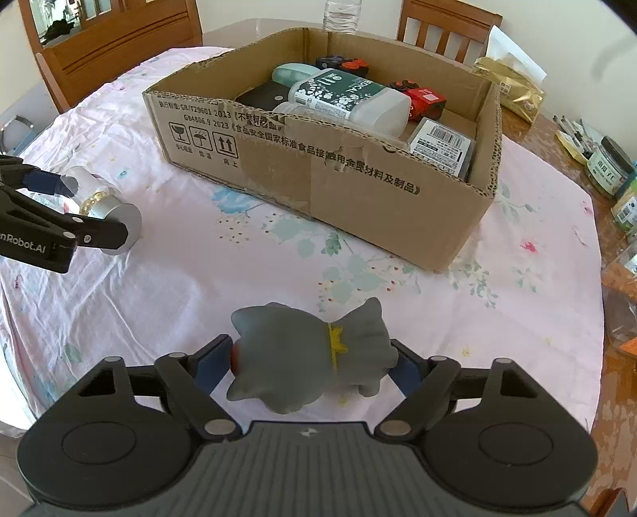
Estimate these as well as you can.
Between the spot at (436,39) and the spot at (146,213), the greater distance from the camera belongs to the spot at (436,39).
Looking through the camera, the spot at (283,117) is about 14 centimetres away.
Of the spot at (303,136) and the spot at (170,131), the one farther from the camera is the spot at (170,131).
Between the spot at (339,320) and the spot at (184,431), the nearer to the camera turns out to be the spot at (184,431).
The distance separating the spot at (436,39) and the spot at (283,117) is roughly 117 centimetres.
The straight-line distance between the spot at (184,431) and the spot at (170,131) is 22 centimetres.
